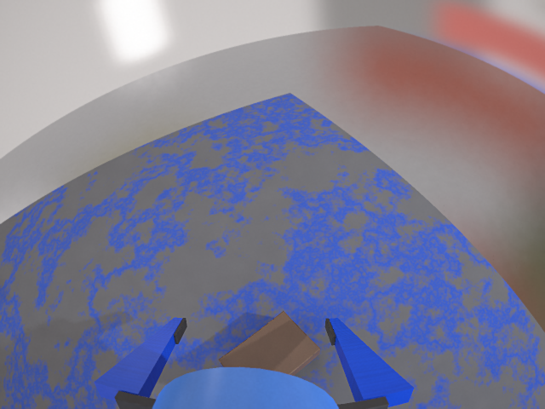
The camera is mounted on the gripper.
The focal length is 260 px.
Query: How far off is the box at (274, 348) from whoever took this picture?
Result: About 167 mm.
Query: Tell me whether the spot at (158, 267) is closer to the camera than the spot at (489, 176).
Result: Yes.
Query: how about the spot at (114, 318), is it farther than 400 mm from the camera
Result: No.
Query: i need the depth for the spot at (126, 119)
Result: About 2367 mm.
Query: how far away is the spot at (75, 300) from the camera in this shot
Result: About 230 mm.
